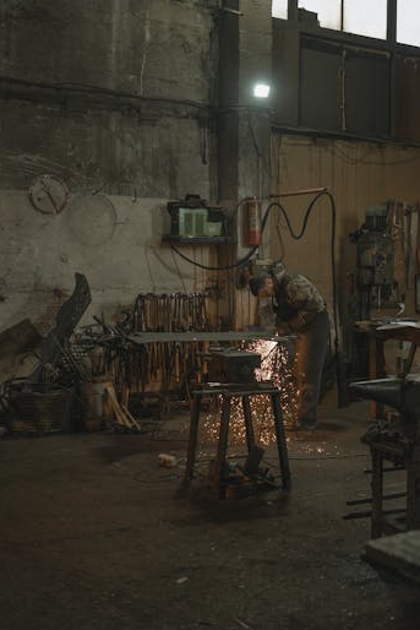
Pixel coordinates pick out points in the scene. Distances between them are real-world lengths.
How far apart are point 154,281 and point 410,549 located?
745cm

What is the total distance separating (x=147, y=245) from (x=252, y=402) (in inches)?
89.5

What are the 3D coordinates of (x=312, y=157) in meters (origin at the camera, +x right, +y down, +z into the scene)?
(1.42, -2.17, 10.39)

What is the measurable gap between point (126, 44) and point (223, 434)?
5390 millimetres

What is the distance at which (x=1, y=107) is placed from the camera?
27.6ft

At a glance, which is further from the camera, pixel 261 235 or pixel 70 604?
pixel 261 235

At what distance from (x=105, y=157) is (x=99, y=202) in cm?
55

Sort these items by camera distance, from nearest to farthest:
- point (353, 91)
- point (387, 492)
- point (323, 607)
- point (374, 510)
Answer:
point (323, 607), point (374, 510), point (387, 492), point (353, 91)

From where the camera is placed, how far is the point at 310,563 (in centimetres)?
449

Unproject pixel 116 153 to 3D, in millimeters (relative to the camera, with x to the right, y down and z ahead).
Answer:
(-1111, -1925, 9071)

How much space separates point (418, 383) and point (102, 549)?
2142mm

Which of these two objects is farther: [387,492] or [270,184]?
[270,184]

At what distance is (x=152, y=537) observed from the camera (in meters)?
4.93

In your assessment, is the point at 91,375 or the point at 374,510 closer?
the point at 374,510

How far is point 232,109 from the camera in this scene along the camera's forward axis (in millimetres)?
9433

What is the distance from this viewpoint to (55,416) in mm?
7948

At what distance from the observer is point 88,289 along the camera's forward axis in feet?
29.1

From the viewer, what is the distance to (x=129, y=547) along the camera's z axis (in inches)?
188

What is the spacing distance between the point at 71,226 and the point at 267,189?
2561 millimetres

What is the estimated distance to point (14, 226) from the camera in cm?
852

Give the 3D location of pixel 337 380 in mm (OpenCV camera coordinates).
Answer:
(1603, 822, 9595)

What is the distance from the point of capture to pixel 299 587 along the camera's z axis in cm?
416

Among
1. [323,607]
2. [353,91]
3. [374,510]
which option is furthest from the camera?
[353,91]
